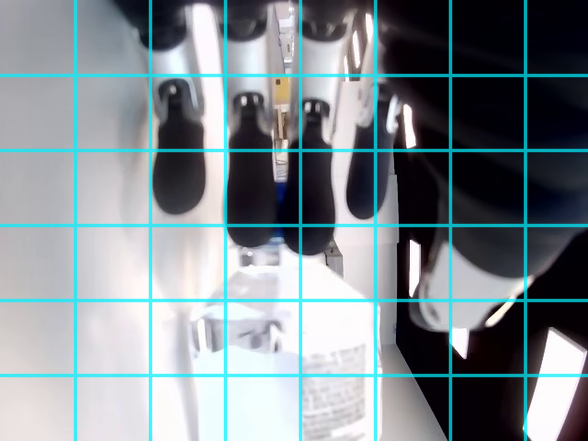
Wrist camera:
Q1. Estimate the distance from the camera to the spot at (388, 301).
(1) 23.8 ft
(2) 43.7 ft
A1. 1

